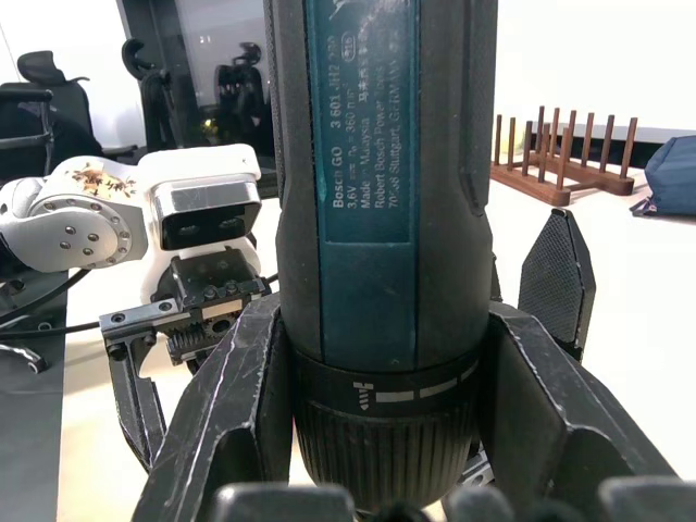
* **pixel (569, 287) range from camera:** 144 millimeters.
* **closer to camera (pixel (519, 174) vs pixel (64, 199)):** Pixel (64, 199).
* **pixel (569, 287) → pixel (64, 199) length:** 252 millimeters.
* **pixel (597, 394) depth:** 61 millimeters.
* **range pixel (479, 206) to pixel (123, 247):** 246 millimeters.
